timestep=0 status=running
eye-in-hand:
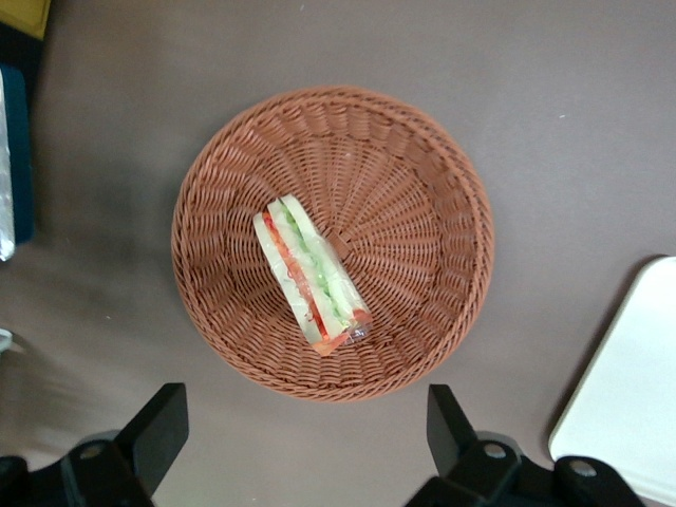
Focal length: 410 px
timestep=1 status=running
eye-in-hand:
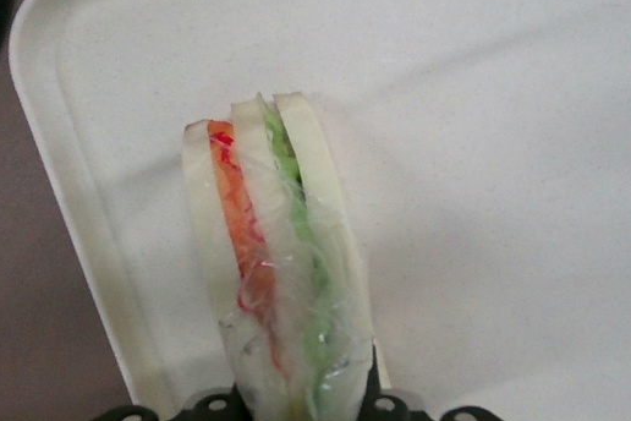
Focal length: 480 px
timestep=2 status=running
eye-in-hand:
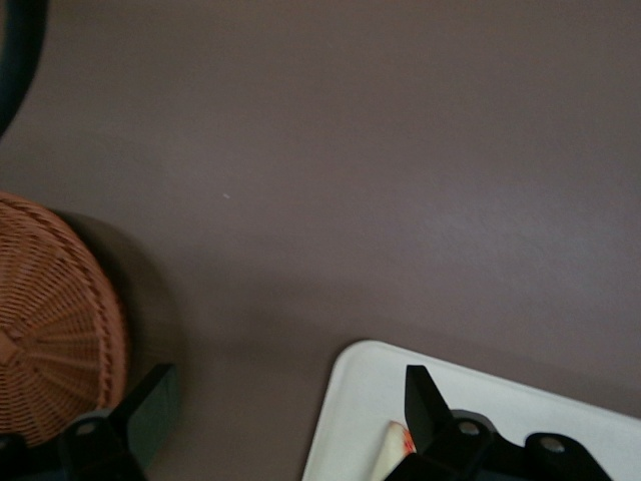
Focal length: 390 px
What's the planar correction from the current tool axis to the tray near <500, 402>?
right: 160 mm, down: 103 mm
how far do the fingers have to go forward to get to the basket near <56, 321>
192 mm
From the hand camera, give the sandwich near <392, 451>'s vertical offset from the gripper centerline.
down: 149 mm
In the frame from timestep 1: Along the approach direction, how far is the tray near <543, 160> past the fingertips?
34 mm
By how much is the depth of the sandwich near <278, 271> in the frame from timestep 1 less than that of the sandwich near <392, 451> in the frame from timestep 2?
202 mm
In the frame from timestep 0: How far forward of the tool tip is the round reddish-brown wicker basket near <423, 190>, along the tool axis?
252 mm
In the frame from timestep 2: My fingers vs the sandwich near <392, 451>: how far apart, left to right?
right: 72 mm
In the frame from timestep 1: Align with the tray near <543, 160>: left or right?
right
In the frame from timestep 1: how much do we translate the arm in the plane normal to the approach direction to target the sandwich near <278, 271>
left: 8 mm, up: 43 mm
